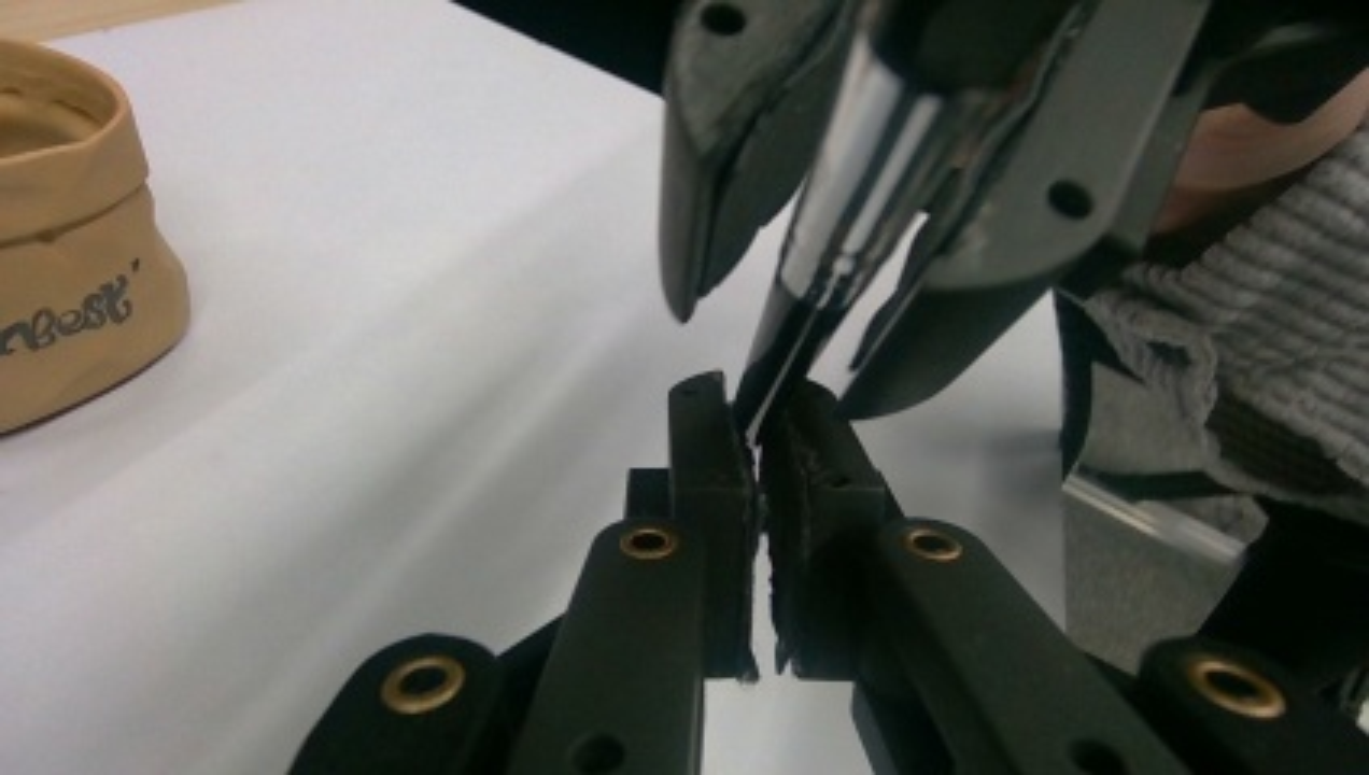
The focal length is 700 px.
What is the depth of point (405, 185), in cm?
32.0
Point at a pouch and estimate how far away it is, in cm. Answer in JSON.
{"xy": [66, 243], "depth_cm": 17.5}
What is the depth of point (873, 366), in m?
0.11
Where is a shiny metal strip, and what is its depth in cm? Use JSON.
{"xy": [808, 308], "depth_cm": 7.8}
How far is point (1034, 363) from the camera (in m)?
0.36
